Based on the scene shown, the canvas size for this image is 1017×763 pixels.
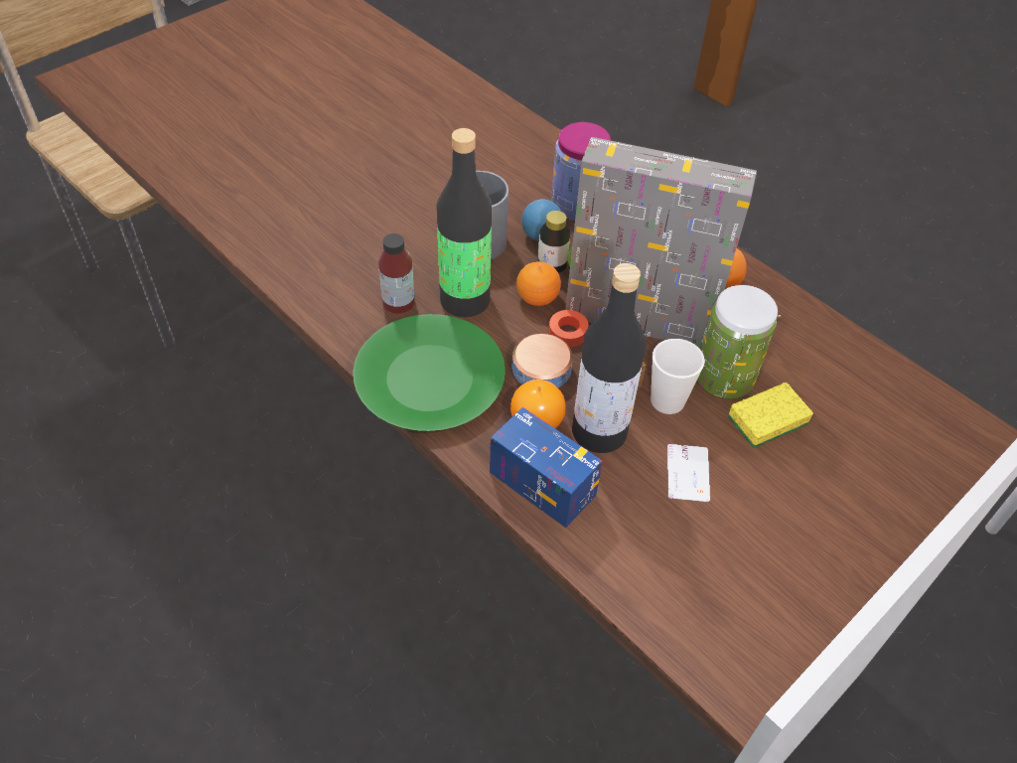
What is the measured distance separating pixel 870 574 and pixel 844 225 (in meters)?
1.881

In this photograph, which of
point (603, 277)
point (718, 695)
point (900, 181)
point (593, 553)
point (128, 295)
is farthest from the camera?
point (900, 181)

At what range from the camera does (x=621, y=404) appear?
121.8 centimetres

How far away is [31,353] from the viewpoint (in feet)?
8.038

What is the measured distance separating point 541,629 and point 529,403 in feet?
2.951

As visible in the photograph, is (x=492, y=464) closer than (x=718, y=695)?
No

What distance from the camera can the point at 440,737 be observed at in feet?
6.138

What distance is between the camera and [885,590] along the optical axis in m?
1.040

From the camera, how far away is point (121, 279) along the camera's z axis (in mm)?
2622

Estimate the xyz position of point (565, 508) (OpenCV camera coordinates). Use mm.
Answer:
(70, 156, 1189)

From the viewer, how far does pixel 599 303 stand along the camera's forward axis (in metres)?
1.408

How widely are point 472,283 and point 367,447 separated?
0.994m

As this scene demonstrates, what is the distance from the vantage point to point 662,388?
1296mm

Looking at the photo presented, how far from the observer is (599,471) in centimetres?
120.4

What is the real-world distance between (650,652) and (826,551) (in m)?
0.271

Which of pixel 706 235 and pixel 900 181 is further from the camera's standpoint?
pixel 900 181

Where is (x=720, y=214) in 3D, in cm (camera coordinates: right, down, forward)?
(27.0, -21.3, 122.5)
